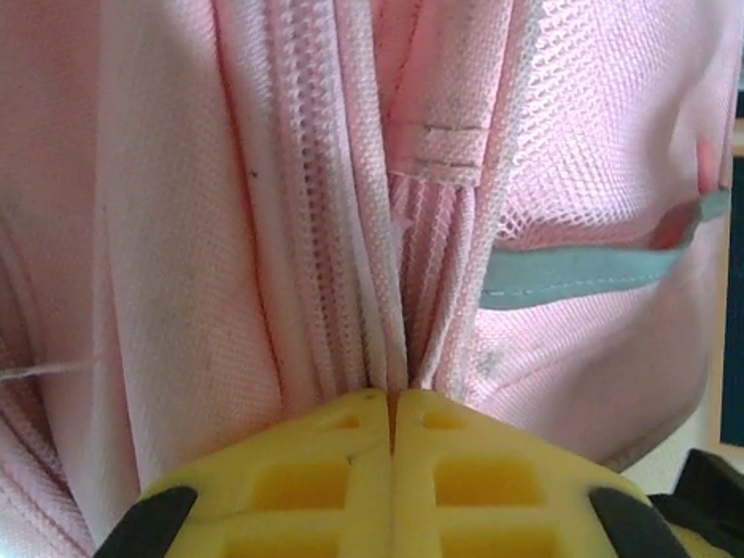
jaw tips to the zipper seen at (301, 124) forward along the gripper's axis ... 0.7 cm
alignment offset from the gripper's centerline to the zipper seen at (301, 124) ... left by 1.1 cm, then up by 4.4 cm
